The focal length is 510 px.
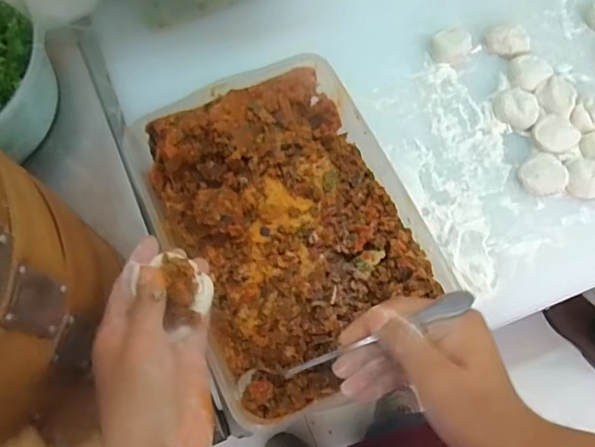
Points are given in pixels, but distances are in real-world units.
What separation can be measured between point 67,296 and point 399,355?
18.9 cm

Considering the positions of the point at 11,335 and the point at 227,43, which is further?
the point at 227,43

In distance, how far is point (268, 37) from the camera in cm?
64.8

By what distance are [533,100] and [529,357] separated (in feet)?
3.233

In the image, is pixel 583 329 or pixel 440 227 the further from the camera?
pixel 583 329

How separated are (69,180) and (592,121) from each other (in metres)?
0.528

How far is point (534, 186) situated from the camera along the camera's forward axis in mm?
508

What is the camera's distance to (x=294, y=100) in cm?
42.3

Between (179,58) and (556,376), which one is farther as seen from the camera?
(556,376)

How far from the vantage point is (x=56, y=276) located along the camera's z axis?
0.278m

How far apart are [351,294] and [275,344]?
7.0 cm

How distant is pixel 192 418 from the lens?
27.9 cm

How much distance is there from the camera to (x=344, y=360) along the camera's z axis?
1.040 feet

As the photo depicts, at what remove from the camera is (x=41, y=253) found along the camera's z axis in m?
0.266

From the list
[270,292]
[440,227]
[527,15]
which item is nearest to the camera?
[270,292]

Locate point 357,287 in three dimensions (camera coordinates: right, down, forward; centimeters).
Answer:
(4.5, 4.9, 38.9)

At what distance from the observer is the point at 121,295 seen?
0.319 metres

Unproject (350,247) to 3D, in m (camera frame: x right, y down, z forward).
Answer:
(0.040, 0.019, 0.393)

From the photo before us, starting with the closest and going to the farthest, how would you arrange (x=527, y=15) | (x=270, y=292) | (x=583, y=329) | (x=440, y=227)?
(x=270, y=292)
(x=440, y=227)
(x=527, y=15)
(x=583, y=329)

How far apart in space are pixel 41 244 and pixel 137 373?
8.5 cm

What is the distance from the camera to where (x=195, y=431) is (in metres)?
0.276

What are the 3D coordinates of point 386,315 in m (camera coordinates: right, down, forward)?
(0.052, 0.053, 0.299)

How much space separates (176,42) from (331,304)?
395mm
